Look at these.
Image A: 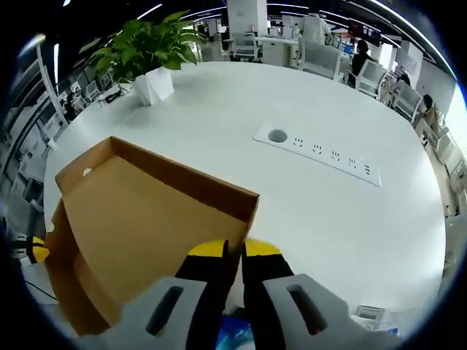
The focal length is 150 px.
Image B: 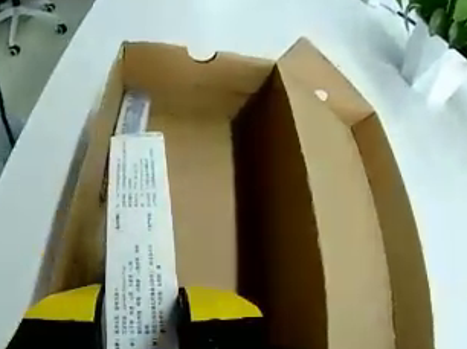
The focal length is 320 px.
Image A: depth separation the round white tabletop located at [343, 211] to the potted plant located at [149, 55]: 4.5 inches
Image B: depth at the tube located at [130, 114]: 11.6 inches
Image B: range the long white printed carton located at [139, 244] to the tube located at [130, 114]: 7.9 inches
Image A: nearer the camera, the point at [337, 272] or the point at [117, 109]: the point at [337, 272]
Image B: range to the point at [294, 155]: 9.9 inches
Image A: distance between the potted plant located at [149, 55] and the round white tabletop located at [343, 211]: 23.9 inches
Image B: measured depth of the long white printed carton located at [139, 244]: 4.9 inches
